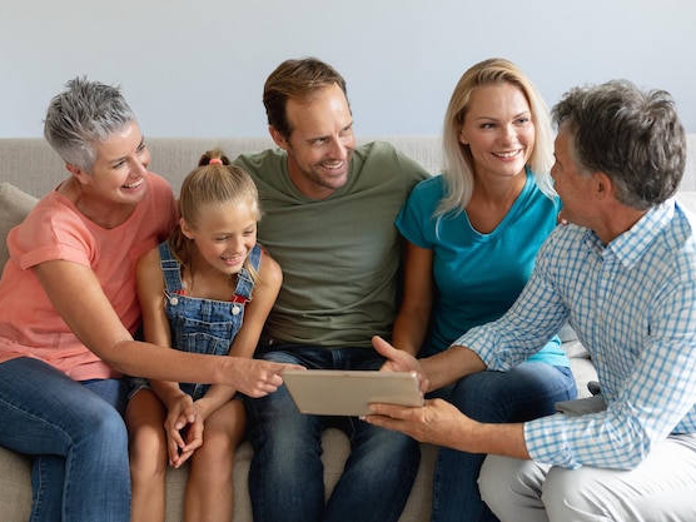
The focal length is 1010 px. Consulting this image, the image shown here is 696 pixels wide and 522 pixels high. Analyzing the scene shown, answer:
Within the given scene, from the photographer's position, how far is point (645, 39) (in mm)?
3072

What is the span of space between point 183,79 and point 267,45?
284mm

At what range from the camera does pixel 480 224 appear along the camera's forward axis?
90.4 inches

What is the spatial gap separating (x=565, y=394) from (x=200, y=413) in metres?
0.78

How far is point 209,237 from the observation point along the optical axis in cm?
217

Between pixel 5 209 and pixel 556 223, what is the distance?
1336mm

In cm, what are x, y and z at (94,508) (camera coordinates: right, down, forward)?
(-49, 48, 194)

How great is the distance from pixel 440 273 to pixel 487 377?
1.06 feet

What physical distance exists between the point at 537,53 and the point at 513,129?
98 centimetres

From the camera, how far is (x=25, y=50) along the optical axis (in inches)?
124

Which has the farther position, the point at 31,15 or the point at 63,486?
the point at 31,15

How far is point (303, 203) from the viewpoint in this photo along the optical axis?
238 cm

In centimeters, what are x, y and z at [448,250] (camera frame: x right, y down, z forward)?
(23, -2, 230)

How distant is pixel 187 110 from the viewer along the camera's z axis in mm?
3165

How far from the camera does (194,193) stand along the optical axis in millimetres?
2185

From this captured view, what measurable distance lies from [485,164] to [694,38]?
4.04 feet

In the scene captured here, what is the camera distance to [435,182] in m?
2.35

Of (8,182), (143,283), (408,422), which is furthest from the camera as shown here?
(8,182)

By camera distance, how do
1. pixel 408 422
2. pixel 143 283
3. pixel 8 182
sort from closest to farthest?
pixel 408 422
pixel 143 283
pixel 8 182

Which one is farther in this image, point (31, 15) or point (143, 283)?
point (31, 15)

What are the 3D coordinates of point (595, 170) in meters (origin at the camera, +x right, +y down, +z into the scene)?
(0.44, -0.16, 1.81)

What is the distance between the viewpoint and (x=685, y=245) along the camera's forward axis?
1766 millimetres

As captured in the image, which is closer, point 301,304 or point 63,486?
point 63,486
